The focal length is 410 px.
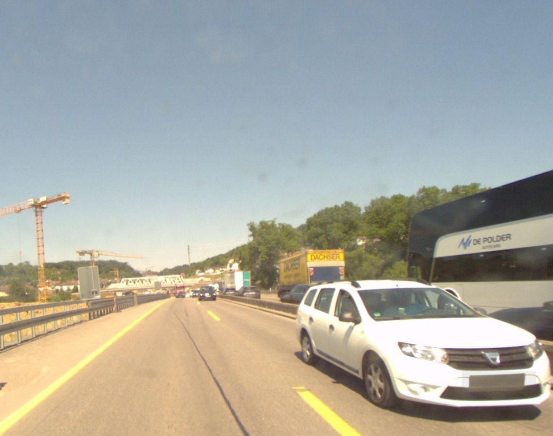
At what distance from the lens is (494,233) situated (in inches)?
506

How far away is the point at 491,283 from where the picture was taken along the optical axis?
12.7 m

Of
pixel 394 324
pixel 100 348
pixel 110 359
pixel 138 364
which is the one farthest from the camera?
pixel 100 348

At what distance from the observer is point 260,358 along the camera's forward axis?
344 inches

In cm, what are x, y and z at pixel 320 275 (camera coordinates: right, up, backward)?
(264, -393, -2860)

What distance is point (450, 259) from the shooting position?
1450 cm

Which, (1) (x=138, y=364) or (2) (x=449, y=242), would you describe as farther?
(2) (x=449, y=242)

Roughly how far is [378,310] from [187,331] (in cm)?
778

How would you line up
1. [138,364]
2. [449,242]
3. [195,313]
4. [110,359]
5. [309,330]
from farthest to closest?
[195,313] → [449,242] → [110,359] → [138,364] → [309,330]

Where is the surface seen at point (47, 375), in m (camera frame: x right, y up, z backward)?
(-4.48, -3.03, -6.85)

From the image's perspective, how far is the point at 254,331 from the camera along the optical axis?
13691mm

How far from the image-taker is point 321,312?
722 centimetres

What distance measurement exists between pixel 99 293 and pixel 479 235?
1947 centimetres

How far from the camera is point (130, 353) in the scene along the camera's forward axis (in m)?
9.29

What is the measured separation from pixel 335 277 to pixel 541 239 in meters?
17.9

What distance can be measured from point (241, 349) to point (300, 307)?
2.67m

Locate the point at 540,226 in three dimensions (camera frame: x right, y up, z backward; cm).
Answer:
(590, -35, -1150)

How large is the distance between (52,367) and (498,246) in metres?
11.8

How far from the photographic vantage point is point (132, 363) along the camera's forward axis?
7945 mm

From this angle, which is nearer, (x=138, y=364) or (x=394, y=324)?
(x=394, y=324)

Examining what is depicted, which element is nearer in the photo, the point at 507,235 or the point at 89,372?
the point at 89,372

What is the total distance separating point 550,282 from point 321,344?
23.1 ft

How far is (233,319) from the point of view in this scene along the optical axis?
1862cm
